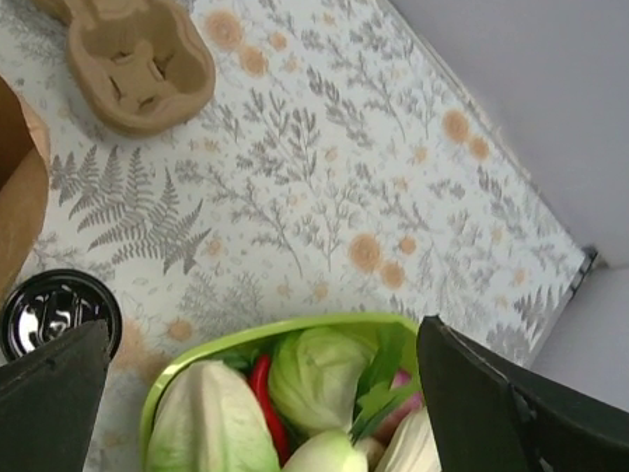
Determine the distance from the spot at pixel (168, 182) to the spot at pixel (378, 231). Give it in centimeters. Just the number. 22.7
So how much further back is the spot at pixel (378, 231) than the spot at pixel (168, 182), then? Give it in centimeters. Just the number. 10.1
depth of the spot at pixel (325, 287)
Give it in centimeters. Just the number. 55.1
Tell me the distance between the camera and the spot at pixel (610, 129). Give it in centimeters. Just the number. 62.2
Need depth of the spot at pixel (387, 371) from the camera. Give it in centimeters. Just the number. 40.3
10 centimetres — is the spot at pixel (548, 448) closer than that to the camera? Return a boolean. true
